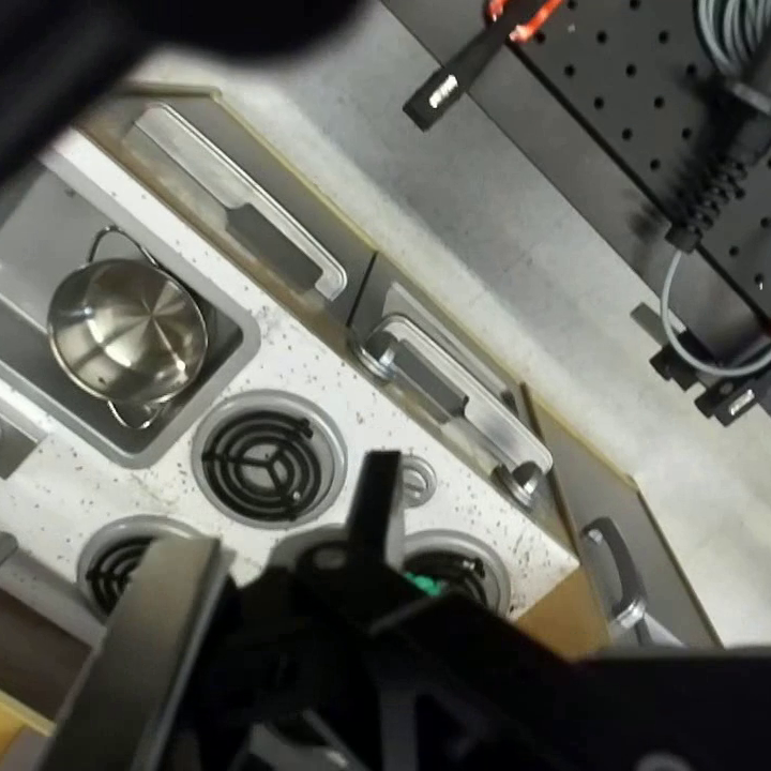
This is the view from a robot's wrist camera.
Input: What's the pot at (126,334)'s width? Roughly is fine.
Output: 13 cm
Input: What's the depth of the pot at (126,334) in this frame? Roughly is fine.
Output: 65 cm
